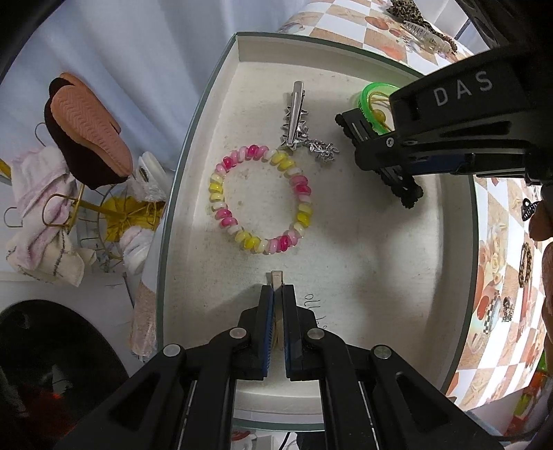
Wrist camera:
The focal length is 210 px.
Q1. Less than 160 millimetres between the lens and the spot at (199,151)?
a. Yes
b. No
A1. a. Yes

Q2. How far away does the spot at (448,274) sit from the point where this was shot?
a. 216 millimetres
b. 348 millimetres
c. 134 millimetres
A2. c. 134 millimetres

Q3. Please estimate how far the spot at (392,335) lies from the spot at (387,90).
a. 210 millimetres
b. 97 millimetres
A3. a. 210 millimetres

